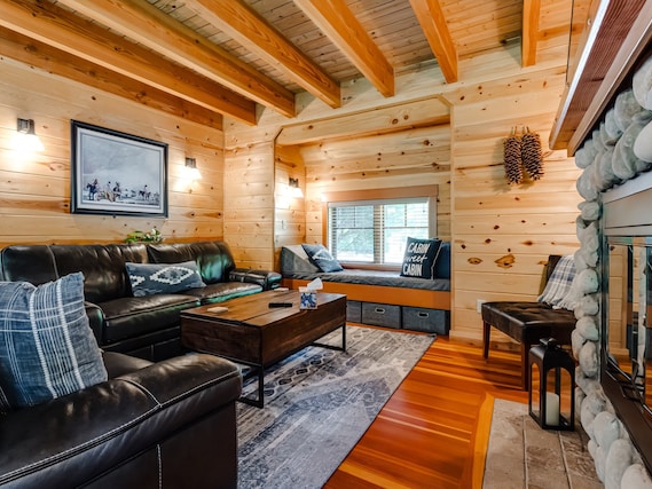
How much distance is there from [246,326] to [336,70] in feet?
9.29

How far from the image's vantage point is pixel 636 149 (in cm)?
101

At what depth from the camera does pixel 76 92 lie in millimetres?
3048

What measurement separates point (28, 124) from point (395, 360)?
348 cm

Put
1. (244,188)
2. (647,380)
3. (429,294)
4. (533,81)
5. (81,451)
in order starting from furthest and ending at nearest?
(244,188) → (429,294) → (533,81) → (647,380) → (81,451)

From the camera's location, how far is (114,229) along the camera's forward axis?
341 centimetres

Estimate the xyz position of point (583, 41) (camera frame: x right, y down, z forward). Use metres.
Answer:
(0.81, -0.64, 1.15)

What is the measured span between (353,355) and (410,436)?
1.10 m

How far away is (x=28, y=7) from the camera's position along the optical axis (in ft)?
7.66

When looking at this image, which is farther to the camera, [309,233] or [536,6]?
[309,233]

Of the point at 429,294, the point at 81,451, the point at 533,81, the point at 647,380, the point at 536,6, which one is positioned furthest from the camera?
the point at 429,294

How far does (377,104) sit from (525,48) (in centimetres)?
136

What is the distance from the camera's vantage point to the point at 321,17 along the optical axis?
90.2 inches

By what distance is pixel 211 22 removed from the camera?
7.67 ft

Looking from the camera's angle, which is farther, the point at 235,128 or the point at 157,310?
the point at 235,128

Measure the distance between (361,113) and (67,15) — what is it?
268 cm

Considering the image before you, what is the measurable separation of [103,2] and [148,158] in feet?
5.37

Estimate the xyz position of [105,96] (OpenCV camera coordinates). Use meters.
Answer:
(-2.11, -1.42, 3.28)

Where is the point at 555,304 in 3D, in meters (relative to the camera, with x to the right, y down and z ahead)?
(1.64, 0.43, 2.60)

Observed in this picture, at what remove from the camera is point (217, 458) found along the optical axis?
114 centimetres

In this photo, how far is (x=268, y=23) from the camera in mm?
2810

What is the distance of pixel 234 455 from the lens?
47.7 inches

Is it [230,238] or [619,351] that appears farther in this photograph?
[230,238]
